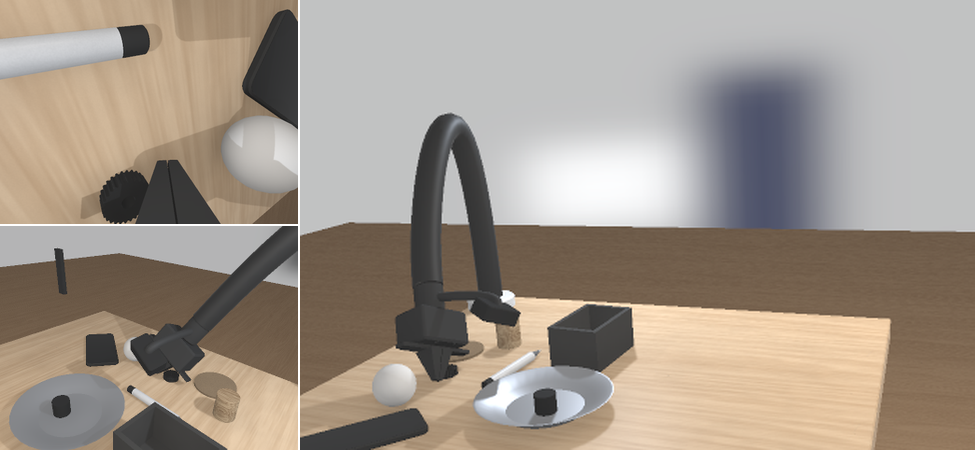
What's the distance from my viewpoint to the phone at 277,69? [centimetres] Return JSON. Answer: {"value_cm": 13.6}
Can you tell how far the gear at 119,191 is from the camera? [centimetres] Return JSON. Answer: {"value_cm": 9.7}
What's farther from the viewpoint: the ball at 263,153 or the surface at 75,67? Return JSON. Answer: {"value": "ball at 263,153"}
I'm trying to figure out if the surface at 236,109 or the surface at 209,66 is closer to the camera. Which? Return JSON. Answer: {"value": "surface at 209,66"}
So how far is the phone at 277,69 from the ball at 263,153? [centimetres] Return JSON. Answer: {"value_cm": 8.3}
Tell me the distance from the viewpoint to the surface at 200,145. [centimetres] Return JSON. Answer: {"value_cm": 13.2}
In this picture, how far from the camera is the surface at 90,96? [centimetres] Return JSON. Answer: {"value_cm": 8.5}
